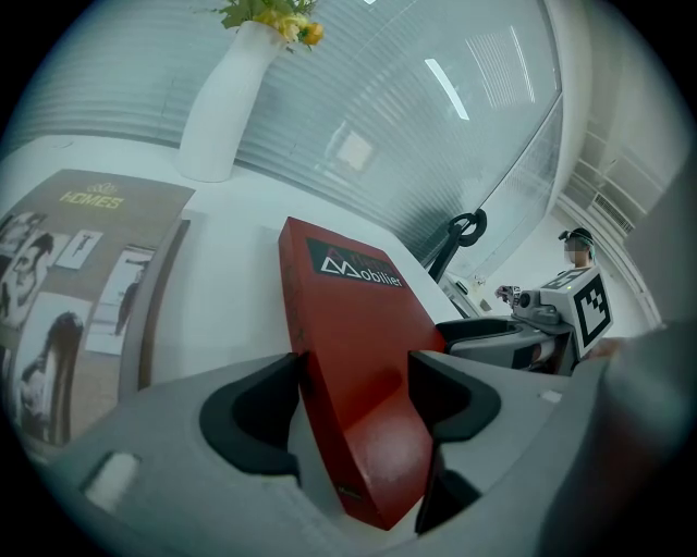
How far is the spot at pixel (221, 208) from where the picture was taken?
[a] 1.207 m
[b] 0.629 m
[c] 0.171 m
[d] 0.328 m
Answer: [c] 0.171 m
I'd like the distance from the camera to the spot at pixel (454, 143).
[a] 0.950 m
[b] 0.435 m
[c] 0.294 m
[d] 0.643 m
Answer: [b] 0.435 m
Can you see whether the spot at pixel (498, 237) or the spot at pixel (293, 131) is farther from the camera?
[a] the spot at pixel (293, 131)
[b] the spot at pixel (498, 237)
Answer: [b] the spot at pixel (498, 237)
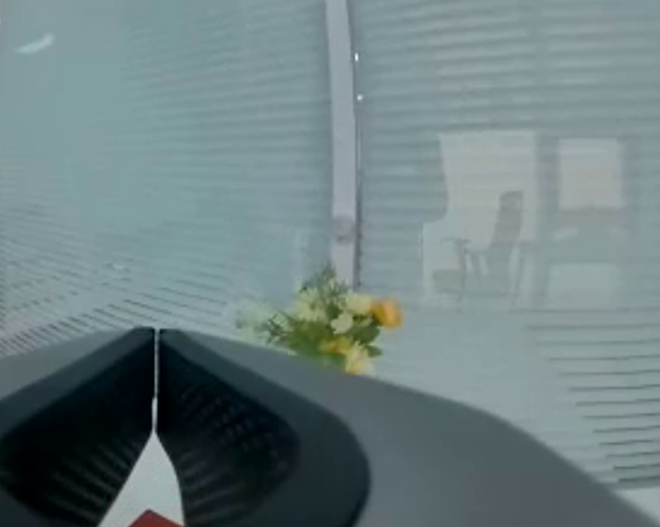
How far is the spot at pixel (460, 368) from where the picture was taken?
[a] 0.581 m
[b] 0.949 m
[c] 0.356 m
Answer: [a] 0.581 m
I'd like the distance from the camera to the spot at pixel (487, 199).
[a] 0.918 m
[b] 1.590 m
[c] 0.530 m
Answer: [c] 0.530 m
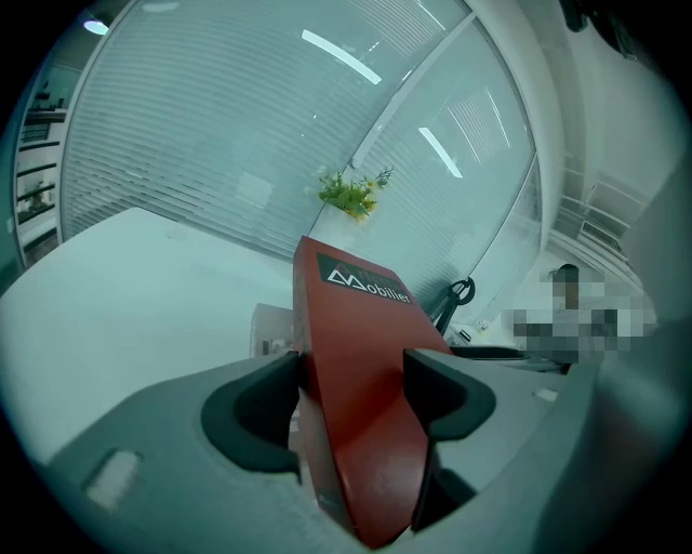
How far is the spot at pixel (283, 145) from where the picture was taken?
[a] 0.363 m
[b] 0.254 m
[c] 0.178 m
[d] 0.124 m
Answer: [a] 0.363 m
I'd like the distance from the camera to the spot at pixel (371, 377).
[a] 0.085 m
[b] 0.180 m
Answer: [a] 0.085 m
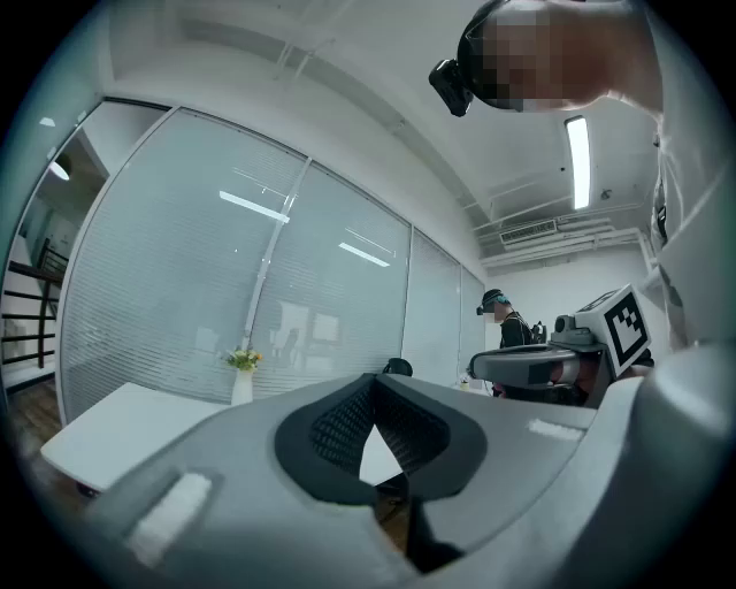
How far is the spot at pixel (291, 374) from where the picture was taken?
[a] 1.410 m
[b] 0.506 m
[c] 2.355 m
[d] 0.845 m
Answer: [d] 0.845 m
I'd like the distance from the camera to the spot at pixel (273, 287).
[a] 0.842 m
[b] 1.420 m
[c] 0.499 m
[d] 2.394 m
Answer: [a] 0.842 m
